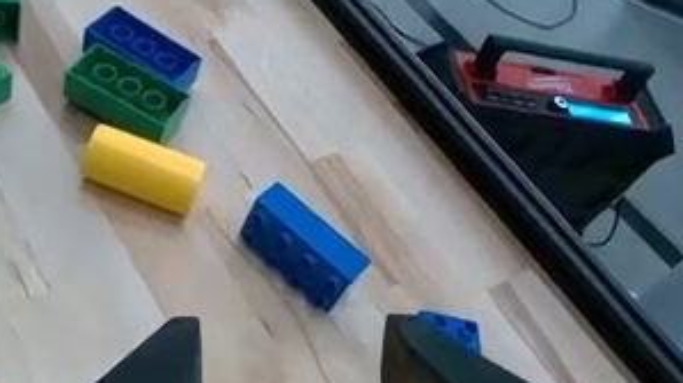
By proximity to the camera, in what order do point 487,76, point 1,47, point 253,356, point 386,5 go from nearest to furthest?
1. point 253,356
2. point 1,47
3. point 487,76
4. point 386,5

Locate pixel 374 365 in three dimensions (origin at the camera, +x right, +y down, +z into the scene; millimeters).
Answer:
(15, 88, 382)

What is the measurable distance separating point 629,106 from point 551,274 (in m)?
1.182

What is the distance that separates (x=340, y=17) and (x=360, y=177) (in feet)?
0.473

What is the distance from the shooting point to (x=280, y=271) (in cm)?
39.1

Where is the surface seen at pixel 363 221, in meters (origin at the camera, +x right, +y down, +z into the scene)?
(0.010, 0.018, 0.441)

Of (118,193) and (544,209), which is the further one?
(544,209)

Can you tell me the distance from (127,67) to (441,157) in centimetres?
20.9

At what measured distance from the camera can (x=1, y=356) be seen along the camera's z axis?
306 millimetres

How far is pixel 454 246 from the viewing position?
0.456 meters

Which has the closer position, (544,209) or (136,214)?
(136,214)

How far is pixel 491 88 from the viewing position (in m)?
1.422

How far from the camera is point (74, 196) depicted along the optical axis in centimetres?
37.4

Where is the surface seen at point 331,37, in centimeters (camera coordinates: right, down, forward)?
(-1.0, -10.8, 53.9)

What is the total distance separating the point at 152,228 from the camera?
381 millimetres

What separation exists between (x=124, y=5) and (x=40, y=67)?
0.283 ft

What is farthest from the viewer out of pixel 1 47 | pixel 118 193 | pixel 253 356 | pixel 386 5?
pixel 386 5

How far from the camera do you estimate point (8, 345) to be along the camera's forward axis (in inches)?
12.26

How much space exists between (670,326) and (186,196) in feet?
4.464

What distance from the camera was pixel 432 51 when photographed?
140.6 cm

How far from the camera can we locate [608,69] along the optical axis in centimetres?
155.9

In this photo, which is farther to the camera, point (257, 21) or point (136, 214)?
point (257, 21)

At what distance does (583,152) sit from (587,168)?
0.056 metres
